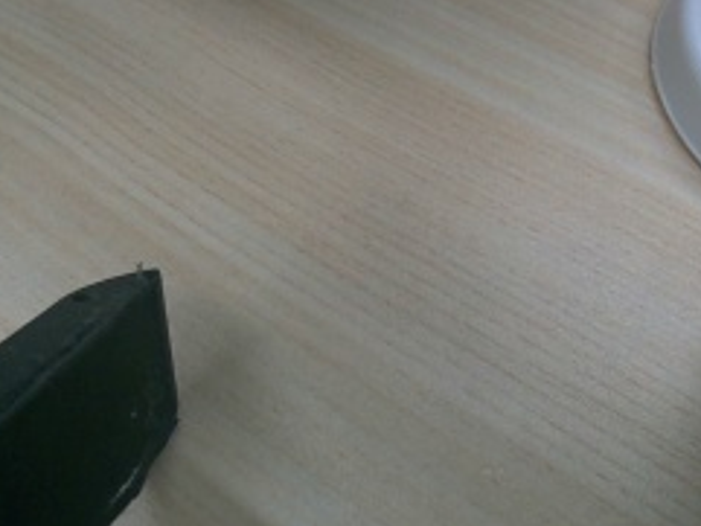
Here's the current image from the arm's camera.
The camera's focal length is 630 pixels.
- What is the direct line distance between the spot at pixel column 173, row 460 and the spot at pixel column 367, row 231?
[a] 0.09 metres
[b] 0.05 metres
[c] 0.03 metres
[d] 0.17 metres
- b
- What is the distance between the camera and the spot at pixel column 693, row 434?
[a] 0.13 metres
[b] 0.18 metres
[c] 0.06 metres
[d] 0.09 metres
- d
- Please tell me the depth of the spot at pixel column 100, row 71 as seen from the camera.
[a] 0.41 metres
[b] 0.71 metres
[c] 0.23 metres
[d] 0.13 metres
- d
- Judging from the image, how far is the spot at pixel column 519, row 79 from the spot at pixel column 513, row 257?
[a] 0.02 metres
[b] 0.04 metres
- b
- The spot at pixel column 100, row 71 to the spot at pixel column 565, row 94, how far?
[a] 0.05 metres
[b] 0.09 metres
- b
